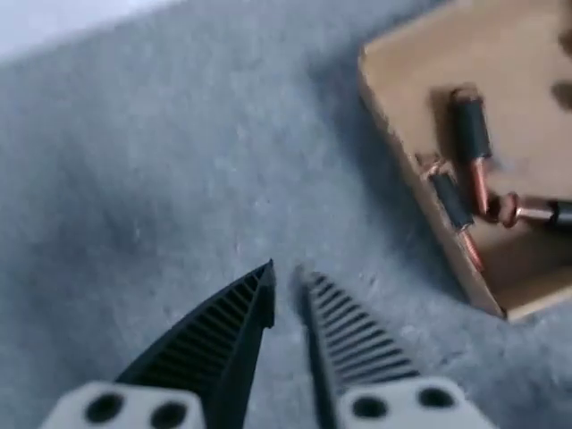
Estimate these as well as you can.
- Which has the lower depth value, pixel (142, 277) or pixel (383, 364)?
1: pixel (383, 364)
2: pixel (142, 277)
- 1
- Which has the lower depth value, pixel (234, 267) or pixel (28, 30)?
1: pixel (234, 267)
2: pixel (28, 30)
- 1
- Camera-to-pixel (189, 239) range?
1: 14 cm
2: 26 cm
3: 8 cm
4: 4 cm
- 2
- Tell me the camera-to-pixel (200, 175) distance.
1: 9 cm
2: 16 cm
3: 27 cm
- 3
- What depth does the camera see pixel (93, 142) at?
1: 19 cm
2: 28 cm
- 2
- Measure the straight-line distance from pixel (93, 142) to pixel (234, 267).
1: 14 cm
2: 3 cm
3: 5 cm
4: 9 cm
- 1
